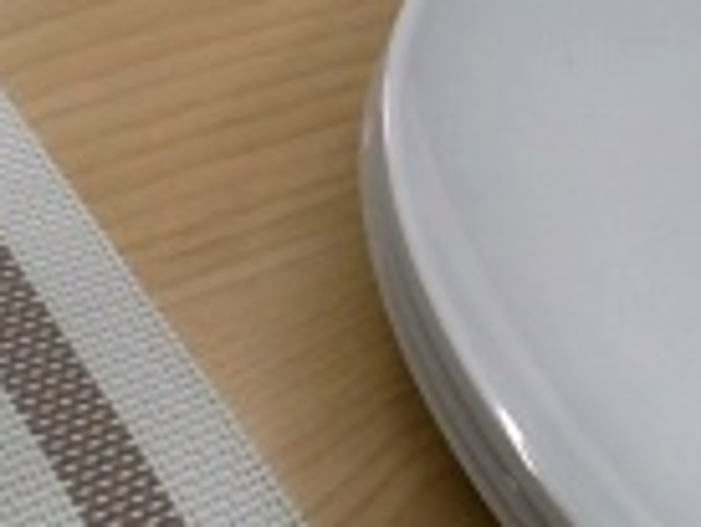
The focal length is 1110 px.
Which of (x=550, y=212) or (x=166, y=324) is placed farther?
(x=550, y=212)

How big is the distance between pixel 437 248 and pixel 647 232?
59 mm

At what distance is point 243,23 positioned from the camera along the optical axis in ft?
0.70

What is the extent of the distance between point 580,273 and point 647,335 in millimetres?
14

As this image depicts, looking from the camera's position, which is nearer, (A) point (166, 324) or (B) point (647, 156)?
(A) point (166, 324)

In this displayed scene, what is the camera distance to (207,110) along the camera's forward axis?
19.3cm

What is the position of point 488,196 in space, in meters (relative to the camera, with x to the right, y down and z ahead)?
(0.021, -0.010, 0.173)

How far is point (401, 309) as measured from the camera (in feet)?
0.47

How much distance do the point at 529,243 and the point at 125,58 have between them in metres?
0.08

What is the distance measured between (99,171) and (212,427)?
1.96 inches

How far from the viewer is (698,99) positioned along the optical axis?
0.694 feet

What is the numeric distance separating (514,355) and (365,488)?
0.03 meters

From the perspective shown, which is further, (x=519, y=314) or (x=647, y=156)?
(x=647, y=156)

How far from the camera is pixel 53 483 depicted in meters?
0.14

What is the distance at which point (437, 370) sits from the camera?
0.14 metres

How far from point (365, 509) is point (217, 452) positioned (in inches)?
0.84

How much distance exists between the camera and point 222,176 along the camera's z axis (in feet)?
0.60

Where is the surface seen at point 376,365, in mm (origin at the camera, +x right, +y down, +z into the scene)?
(4, 15, 166)

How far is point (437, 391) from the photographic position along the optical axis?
137 mm

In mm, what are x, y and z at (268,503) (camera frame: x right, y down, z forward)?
(-11, 32, 144)

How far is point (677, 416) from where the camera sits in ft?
0.55
